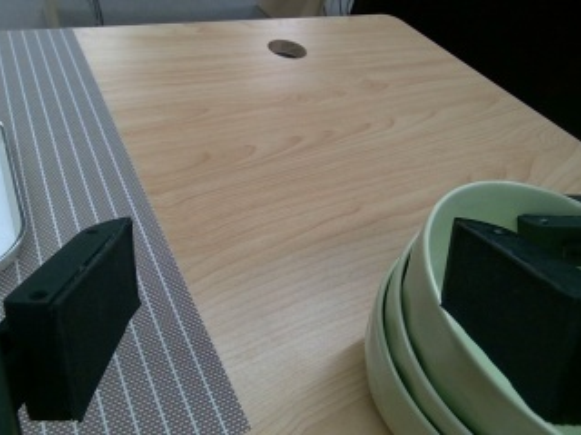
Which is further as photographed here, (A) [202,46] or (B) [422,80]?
(B) [422,80]

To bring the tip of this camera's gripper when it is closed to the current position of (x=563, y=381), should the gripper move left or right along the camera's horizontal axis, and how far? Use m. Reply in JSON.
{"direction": "right", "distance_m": 0.046}

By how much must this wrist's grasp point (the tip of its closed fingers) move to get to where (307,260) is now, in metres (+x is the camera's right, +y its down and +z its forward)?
(0.012, 0.022, 0.162)

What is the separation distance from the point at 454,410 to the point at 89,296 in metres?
0.13

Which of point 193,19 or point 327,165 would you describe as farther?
point 193,19

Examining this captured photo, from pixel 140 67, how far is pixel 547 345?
416mm

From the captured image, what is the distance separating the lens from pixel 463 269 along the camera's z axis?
0.309 ft

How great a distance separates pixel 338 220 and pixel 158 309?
15.1 centimetres

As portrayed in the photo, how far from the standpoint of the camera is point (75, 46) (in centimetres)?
39.4

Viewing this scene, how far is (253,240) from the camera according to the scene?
276 mm

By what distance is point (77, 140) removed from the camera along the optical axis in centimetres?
30.1

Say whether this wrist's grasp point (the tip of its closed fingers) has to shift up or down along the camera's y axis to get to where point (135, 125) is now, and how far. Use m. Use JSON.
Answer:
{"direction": "up", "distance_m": 0.087}

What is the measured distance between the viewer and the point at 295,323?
242mm

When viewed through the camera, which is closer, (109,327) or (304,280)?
(109,327)

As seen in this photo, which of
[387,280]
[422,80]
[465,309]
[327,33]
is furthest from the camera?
[327,33]

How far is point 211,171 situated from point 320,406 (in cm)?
18.9

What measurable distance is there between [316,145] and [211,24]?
0.821 feet

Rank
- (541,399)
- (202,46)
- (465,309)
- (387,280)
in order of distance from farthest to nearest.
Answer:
(202,46), (387,280), (465,309), (541,399)

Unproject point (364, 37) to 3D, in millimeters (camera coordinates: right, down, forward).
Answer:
(102, -253, 560)

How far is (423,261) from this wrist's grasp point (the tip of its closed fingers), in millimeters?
58

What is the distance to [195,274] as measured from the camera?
247 mm

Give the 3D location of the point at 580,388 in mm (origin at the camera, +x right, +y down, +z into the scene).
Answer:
(48, 29, 69)

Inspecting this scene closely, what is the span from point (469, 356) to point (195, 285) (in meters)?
0.17

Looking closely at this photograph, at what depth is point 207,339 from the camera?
221mm

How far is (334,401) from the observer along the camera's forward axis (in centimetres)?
21.7

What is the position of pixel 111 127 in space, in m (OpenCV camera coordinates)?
(-0.151, -0.076, 0.320)

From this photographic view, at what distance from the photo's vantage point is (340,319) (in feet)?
0.82
